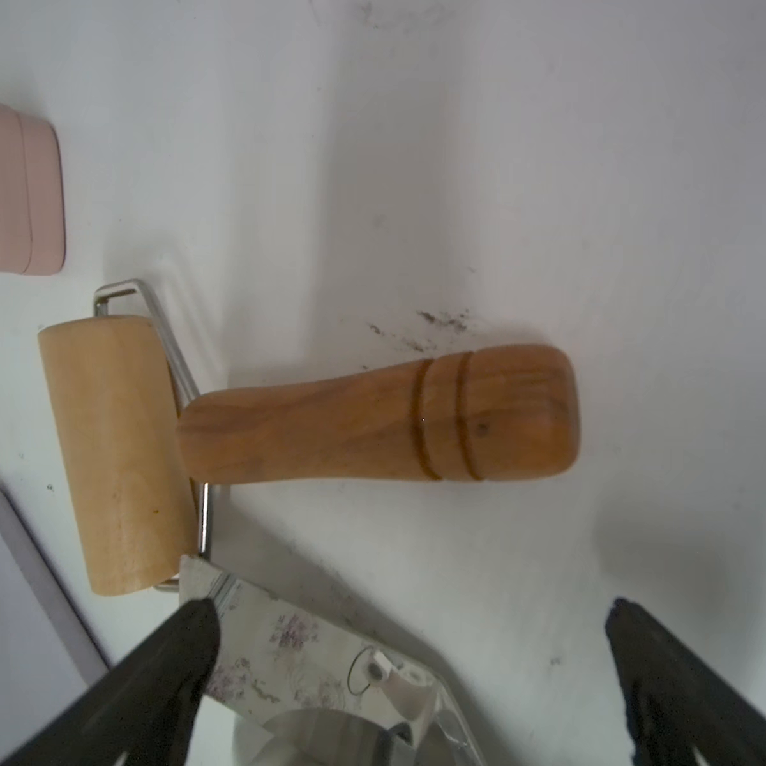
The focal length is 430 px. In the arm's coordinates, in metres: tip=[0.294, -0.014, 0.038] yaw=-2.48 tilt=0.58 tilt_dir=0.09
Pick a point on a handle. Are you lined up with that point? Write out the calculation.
Handle: at (472, 416)
Spot straight below the gripper: (465, 547)
Offset right in the image ~ 0.010 m
Offset up in the image ~ 0.044 m
Image right, in the arm's axes = (cos(yaw), sin(yaw)) = (cos(-2.48), sin(-2.48)) = (-0.789, -0.614)
Image up, in the arm's axes = (-sin(yaw), cos(yaw)) = (0.614, -0.789)
Move = offset right * image right + offset up * image up = 0.010 * (-0.789, -0.614) + 0.044 * (0.614, -0.789) = (0.019, -0.041) m
Target = tip + move = (0.294, -0.014) + (0.019, -0.041) = (0.313, -0.055) m
Length of the move = sqrt(0.019**2 + (-0.041)**2) = 0.045 m
Lined up (within 0.02 m)? 0.045 >= 0.02, so no
